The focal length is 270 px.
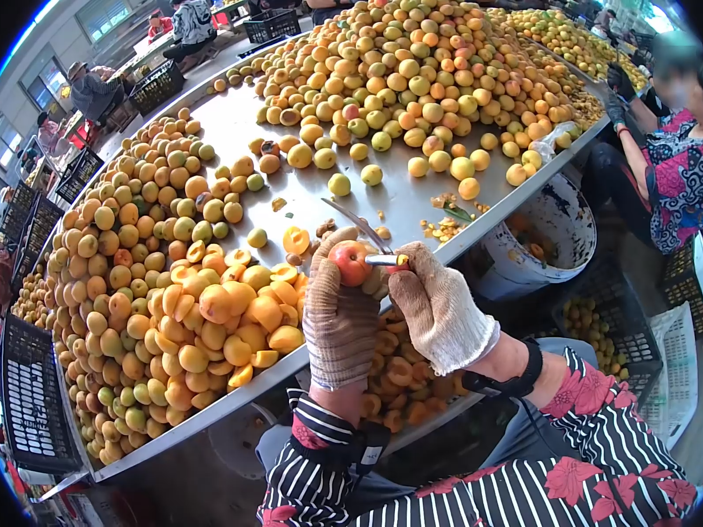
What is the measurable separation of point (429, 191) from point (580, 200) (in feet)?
1.54

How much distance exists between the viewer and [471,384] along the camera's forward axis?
277 mm

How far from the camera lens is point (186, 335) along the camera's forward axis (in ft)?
1.17

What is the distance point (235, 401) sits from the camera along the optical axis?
1.120 ft

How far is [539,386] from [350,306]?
0.738 ft

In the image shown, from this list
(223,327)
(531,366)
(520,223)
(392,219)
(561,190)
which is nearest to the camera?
(531,366)

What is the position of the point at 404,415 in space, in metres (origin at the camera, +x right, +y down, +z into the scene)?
(0.112, 0.324, 0.502)

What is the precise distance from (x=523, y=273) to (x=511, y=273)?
39 millimetres

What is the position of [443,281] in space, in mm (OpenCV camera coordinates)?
(78, 15, 220)

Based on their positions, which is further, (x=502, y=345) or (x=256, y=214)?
(x=256, y=214)

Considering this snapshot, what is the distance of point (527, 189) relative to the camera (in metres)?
0.41

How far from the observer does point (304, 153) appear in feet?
1.72

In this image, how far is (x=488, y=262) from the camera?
2.095ft

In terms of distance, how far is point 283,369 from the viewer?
1.185 feet

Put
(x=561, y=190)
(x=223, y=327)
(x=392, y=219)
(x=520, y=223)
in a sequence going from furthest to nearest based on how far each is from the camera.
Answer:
1. (x=520, y=223)
2. (x=561, y=190)
3. (x=392, y=219)
4. (x=223, y=327)

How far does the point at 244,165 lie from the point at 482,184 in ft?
1.69

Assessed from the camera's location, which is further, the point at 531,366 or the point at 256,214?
the point at 256,214

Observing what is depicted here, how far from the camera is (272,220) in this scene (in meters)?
0.52

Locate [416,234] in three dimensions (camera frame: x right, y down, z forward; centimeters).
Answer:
(11.3, -5.1, 46.3)

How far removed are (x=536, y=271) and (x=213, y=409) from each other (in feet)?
2.20

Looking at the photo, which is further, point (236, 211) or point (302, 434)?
point (236, 211)

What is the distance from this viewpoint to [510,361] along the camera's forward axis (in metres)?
0.22

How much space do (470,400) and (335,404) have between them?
1.184 feet
